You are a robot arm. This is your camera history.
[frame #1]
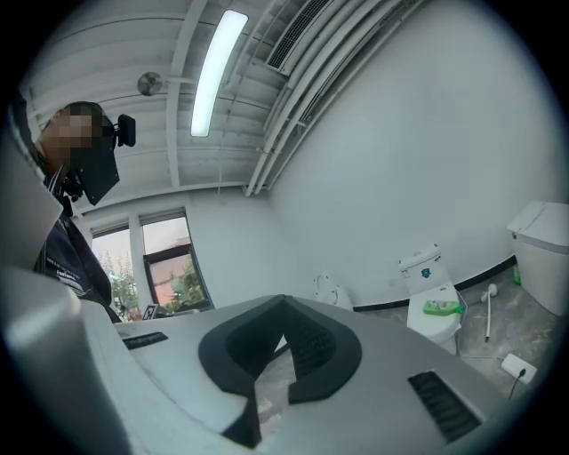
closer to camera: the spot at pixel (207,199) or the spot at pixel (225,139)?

The spot at pixel (225,139)

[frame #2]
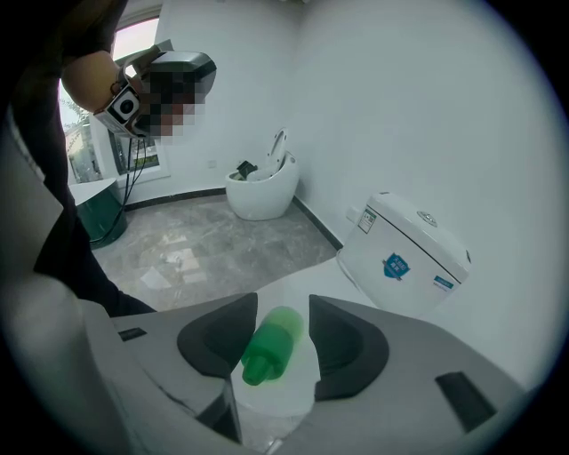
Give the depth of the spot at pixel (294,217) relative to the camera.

1.66 m

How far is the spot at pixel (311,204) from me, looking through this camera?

1.56 m

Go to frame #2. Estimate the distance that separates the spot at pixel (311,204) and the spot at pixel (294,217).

0.26 m

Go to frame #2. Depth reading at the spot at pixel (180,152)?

1.41 m

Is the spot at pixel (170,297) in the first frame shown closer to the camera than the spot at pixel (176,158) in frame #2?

No

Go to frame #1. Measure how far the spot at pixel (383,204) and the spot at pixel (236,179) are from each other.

2.97 m

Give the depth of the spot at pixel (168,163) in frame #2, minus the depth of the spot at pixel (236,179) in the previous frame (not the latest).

-1.61 m

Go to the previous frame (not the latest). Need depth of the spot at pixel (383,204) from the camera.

1.46 m

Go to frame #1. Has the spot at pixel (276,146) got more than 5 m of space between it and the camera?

No

